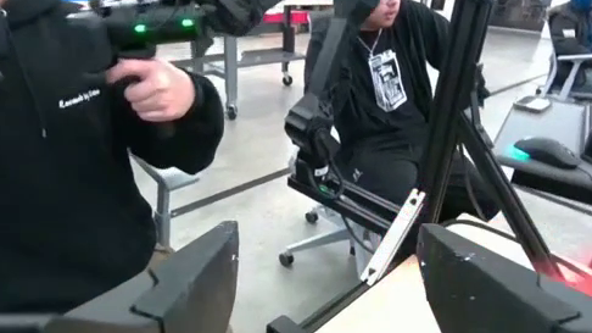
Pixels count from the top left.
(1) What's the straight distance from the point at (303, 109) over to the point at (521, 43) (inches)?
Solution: 209.2 inches
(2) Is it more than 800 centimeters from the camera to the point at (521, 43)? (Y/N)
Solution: N
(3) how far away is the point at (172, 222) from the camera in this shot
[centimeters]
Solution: 204.0 centimeters
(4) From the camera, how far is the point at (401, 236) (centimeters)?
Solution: 56.4 centimeters
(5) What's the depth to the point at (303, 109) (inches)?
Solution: 26.9 inches
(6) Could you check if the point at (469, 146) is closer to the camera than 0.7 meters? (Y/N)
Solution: Y
